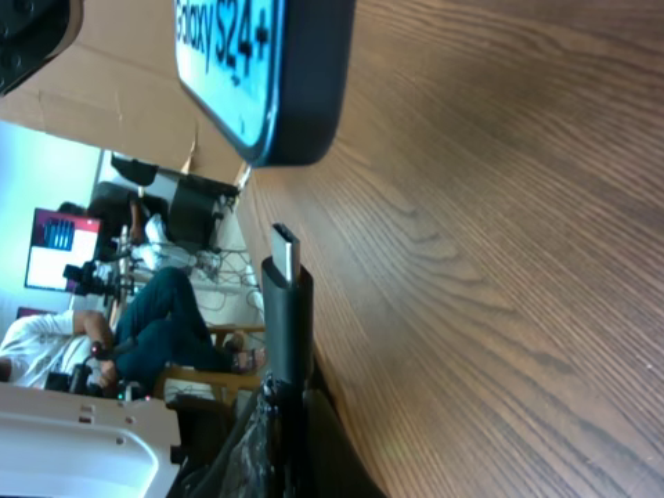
Determine whether the point at (551, 365) is positioned farther from the camera than the point at (358, 231). No.
From the camera's viewpoint, is the point at (54, 107) closer in than the point at (119, 263)? Yes.
Determine whether the point at (184, 439) is positioned at a distance of less than 0.6 m from the camera. Yes.
Estimate depth: the point at (14, 303). The estimated depth of the point at (14, 303) from the camera is 3.434 m.
Distance from the point at (190, 217) to the point at (14, 303)? The estimated distance from the point at (190, 217) to the point at (14, 303) is 1.616 m.
Depth estimate for the point at (190, 217), please. The point at (190, 217) appears at a camera distance of 3.417 m.
